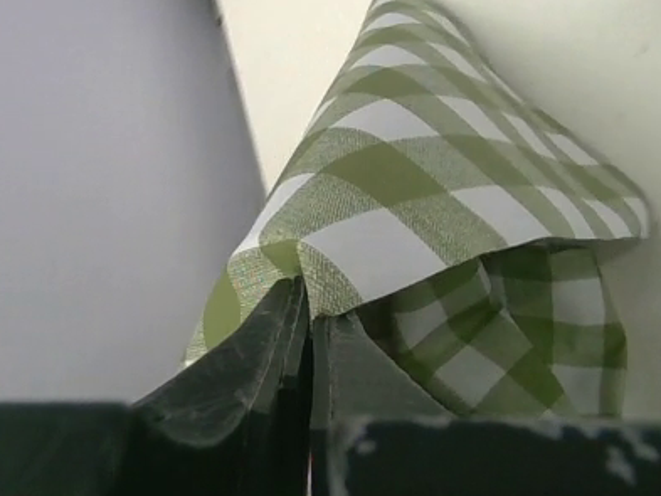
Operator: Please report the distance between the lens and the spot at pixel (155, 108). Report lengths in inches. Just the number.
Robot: 21.0
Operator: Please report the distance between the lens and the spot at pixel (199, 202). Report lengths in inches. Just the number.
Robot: 20.9
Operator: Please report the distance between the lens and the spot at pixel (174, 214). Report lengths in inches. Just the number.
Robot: 20.1
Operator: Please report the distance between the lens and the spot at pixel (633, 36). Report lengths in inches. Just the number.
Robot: 12.7
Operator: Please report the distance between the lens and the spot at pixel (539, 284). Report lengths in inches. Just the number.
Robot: 12.3
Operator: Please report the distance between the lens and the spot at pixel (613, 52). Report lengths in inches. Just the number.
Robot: 13.0
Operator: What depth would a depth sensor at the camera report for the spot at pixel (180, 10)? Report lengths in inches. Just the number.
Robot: 23.3
